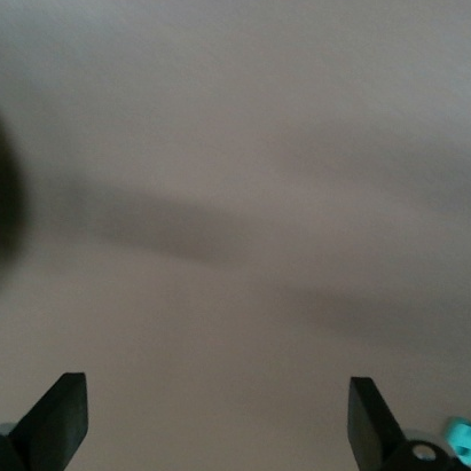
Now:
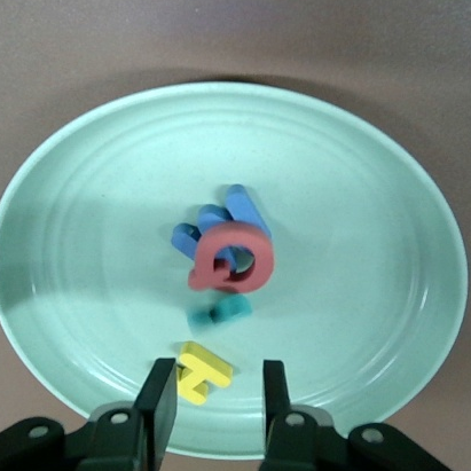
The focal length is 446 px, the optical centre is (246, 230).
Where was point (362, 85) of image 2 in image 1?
out of view
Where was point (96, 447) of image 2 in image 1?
on the gripper
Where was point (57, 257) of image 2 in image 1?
out of view
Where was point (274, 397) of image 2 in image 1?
on the gripper
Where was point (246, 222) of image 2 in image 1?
out of view
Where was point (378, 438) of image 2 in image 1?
on the gripper
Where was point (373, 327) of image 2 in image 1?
out of view
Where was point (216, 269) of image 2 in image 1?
out of view
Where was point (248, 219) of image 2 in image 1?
out of view
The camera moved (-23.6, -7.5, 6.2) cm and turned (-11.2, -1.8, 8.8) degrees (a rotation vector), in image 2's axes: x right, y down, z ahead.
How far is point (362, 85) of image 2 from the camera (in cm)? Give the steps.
Same point in image 1: out of view, so can't triangulate
Depth ≈ 16.6 cm
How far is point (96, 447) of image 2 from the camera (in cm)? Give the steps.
Same point in image 1: it moves with the camera, so can't triangulate
Depth ≈ 11.0 cm
